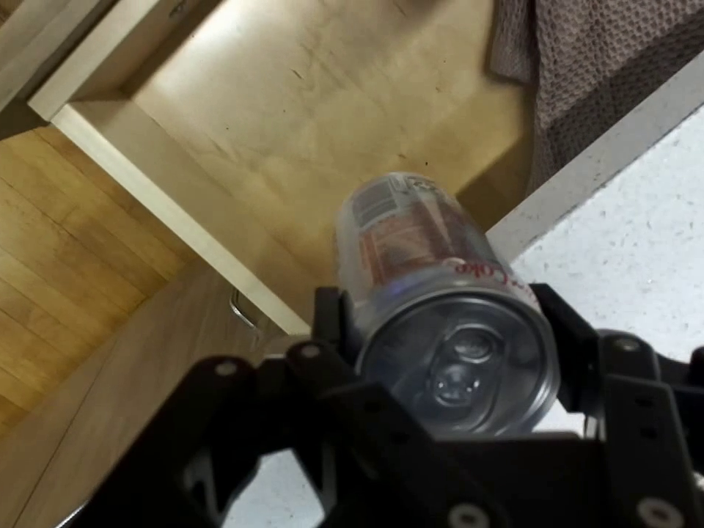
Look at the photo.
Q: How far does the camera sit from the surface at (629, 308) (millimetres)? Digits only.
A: 244
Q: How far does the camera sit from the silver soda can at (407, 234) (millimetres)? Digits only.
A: 157
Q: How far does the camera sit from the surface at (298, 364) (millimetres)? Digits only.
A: 119
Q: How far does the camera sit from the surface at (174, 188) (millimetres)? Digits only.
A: 292
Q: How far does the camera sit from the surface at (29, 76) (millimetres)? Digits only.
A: 220
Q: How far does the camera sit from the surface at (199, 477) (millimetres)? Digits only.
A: 91
